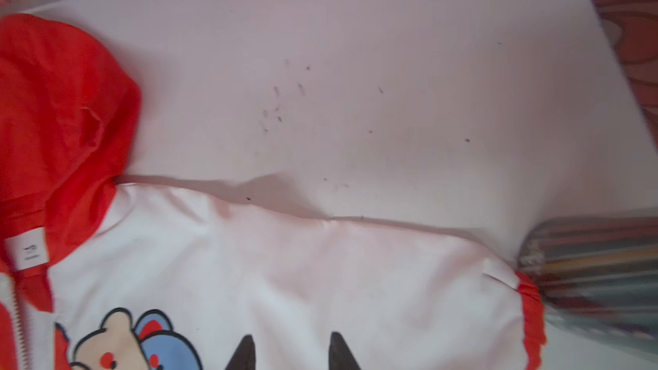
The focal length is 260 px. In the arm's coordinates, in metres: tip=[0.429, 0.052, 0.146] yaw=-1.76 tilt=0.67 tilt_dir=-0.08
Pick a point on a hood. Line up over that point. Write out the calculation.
Hood: pixel (36, 98)
Going straight down, the gripper lands at: (309, 296)
Error right in the picture: about -0.273 m
Error up in the picture: about 0.172 m
Picture right, in the arm's axes = (cos(yaw), sin(yaw)) = (cos(-1.76), sin(-1.76)) = (-0.188, -0.982)
Picture up, in the arm's axes = (-sin(yaw), cos(yaw)) = (0.982, -0.188)
Move = error right * picture right + error up * picture up = -0.273 * (-0.188, -0.982) + 0.172 * (0.982, -0.188) = (0.220, 0.236) m
New position = tip + move = (0.429, 0.052) + (0.220, 0.236) = (0.649, 0.288) m
Length of the move = sqrt(0.220^2 + 0.236^2) = 0.323 m
Lined up to begin with (within 0.02 m)? 0.323 >= 0.02, so no
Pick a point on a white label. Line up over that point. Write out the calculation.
White label: pixel (25, 246)
Going straight down, the gripper lands at: (309, 296)
Error right in the picture: about -0.260 m
Error up in the picture: about 0.036 m
Picture right, in the arm's axes = (cos(yaw), sin(yaw)) = (cos(-1.76), sin(-1.76)) = (-0.188, -0.982)
Picture up, in the arm's axes = (-sin(yaw), cos(yaw)) = (0.982, -0.188)
Move = error right * picture right + error up * picture up = -0.260 * (-0.188, -0.982) + 0.036 * (0.982, -0.188) = (0.084, 0.249) m
New position = tip + move = (0.429, 0.052) + (0.084, 0.249) = (0.513, 0.301) m
Length of the move = sqrt(0.084^2 + 0.249^2) = 0.263 m
Lined up to begin with (within 0.02 m)? 0.263 >= 0.02, so no
